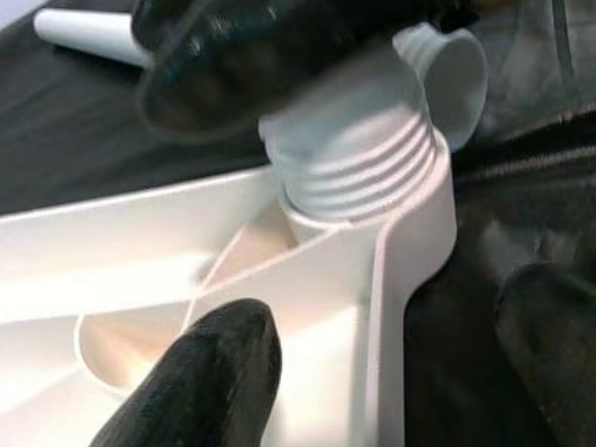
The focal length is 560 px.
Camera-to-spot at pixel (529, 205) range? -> 17.6 cm.
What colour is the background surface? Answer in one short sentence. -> The background surface is black.
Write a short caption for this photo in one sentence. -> Black gripper fingers work around a white plastic holder and stacked cups on a dark surface.
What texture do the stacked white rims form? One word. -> Ridged
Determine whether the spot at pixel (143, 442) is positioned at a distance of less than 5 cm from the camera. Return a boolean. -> false
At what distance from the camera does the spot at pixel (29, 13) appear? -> That's 53.5 cm.
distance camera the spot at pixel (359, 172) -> Roughly 13.4 cm.
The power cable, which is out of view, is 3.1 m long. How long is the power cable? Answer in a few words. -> 3.1 m long
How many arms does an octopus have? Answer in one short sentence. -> An octopus has eight arms.
